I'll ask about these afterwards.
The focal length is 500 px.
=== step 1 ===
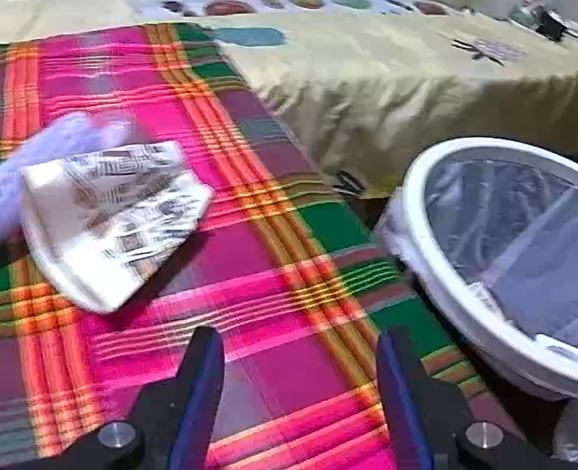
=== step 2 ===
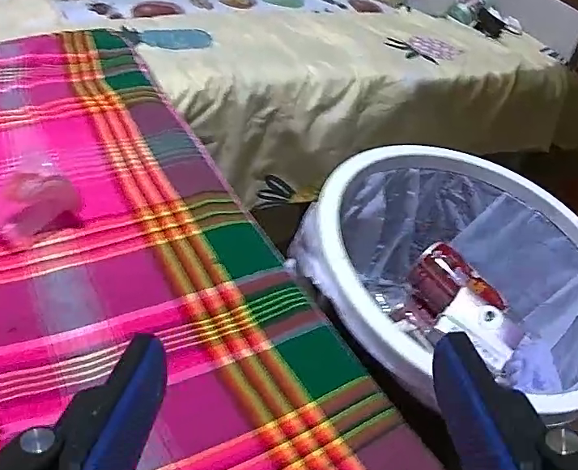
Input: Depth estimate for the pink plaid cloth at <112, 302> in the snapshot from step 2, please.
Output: The pink plaid cloth at <112, 302> in the snapshot from step 2 lies at roughly 22.4 cm from the camera.
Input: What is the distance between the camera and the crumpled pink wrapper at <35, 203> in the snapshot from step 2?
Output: The distance from the camera to the crumpled pink wrapper at <35, 203> in the snapshot from step 2 is 23.0 cm.
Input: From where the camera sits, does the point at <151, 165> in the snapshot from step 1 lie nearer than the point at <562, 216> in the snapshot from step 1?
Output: yep
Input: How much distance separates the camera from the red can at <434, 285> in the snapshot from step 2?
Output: Relative to the camera, the red can at <434, 285> in the snapshot from step 2 sits at a depth of 39.9 cm.
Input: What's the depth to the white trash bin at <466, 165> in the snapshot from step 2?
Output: Judging by eye, the white trash bin at <466, 165> in the snapshot from step 2 is 39.3 cm from the camera.
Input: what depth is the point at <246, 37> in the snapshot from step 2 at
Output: The camera's distance to the point at <246, 37> in the snapshot from step 2 comes out to 70.5 cm.
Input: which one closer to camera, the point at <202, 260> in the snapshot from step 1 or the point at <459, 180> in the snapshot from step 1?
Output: In the depth comparison of the point at <202, 260> in the snapshot from step 1 and the point at <459, 180> in the snapshot from step 1, the closer one is the point at <202, 260> in the snapshot from step 1.
